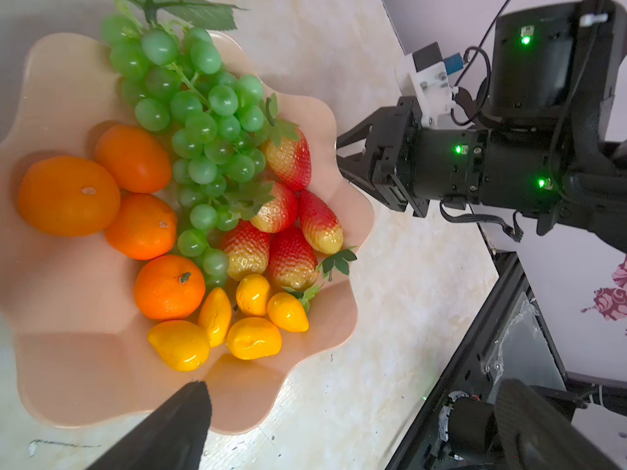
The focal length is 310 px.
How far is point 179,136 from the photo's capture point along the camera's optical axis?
0.22 meters

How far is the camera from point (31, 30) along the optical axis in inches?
9.08

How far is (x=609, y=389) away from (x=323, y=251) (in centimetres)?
64.6

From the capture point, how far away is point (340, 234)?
0.887ft

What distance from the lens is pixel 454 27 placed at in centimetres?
45.7

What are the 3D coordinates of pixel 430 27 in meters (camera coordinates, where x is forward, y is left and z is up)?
(0.481, -0.197, 0.323)

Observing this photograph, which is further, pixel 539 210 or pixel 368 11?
pixel 368 11

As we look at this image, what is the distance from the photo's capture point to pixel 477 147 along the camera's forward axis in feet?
0.71

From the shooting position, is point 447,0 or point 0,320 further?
point 447,0

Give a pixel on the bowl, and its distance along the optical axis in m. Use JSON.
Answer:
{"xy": [51, 297], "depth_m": 0.198}

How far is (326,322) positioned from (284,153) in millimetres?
137

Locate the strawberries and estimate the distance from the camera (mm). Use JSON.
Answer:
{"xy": [287, 254], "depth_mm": 257}

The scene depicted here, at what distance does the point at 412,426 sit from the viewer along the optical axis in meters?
0.35

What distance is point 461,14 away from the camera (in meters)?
0.44

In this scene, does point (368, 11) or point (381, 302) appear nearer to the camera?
point (381, 302)

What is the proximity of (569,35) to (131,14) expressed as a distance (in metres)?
0.27

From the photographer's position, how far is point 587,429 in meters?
0.26

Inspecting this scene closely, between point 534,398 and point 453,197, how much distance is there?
185 millimetres

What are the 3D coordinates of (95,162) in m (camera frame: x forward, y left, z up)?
(0.201, 0.130, 0.041)
